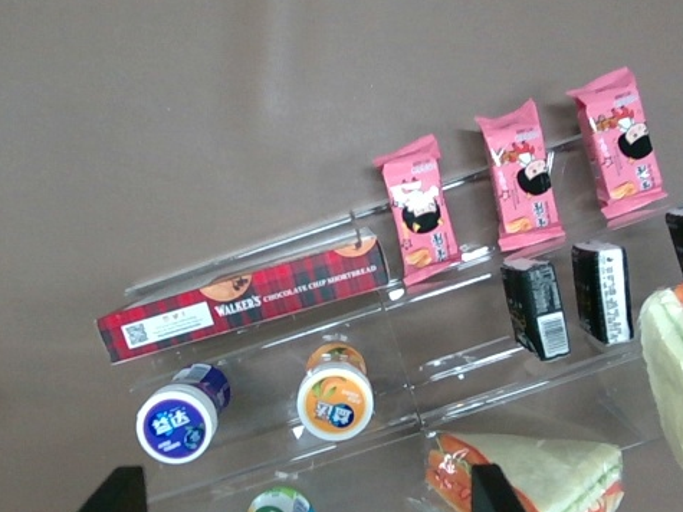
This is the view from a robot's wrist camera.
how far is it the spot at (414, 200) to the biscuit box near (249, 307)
~17 cm.
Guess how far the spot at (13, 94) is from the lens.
~55 cm.
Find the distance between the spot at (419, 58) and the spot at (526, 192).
~17 cm.
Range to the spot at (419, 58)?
~54 cm.
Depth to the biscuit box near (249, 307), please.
~45 cm.
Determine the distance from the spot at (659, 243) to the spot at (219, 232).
~44 cm.
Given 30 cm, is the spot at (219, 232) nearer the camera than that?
No.
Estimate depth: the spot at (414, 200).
~48 cm.
